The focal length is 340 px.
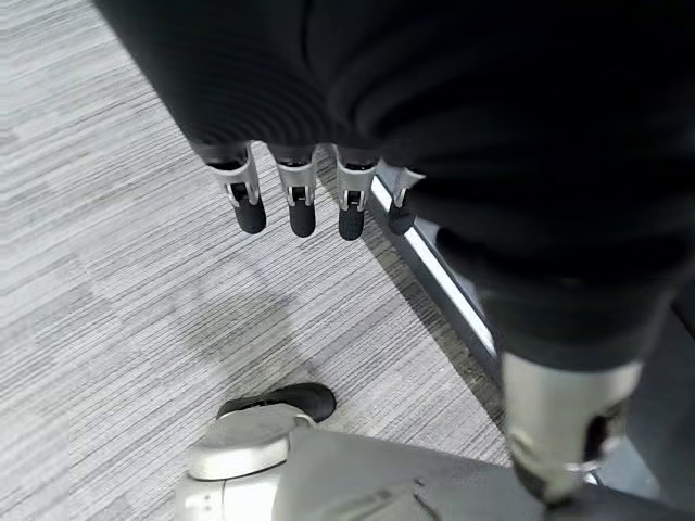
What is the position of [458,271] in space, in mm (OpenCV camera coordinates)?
(23, -2, 73)

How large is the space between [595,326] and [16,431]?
28.49 inches

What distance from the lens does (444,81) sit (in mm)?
49

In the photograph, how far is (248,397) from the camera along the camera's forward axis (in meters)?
0.56

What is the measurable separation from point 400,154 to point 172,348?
595mm

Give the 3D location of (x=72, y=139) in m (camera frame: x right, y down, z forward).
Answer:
(-0.491, -0.246, 0.590)

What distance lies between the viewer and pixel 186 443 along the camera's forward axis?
0.53 metres

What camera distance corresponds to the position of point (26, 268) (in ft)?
1.79

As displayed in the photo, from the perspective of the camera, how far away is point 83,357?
1.746 ft

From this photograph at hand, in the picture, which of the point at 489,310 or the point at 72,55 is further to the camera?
the point at 72,55

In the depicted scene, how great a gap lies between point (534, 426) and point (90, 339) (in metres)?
0.65

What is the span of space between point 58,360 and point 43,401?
0.06 m

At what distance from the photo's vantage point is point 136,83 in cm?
62.1

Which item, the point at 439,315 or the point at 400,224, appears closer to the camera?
the point at 400,224

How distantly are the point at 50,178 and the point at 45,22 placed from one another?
31.6 cm

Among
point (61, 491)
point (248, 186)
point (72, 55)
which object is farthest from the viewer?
point (72, 55)

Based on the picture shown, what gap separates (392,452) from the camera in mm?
167

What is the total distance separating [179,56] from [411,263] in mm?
592

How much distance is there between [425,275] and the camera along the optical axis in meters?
0.64

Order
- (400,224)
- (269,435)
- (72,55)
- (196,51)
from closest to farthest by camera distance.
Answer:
1. (196,51)
2. (400,224)
3. (269,435)
4. (72,55)

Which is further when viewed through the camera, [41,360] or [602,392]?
[41,360]

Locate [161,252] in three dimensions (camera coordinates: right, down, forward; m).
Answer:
(-0.328, -0.048, 0.579)

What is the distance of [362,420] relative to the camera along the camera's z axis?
58.3cm
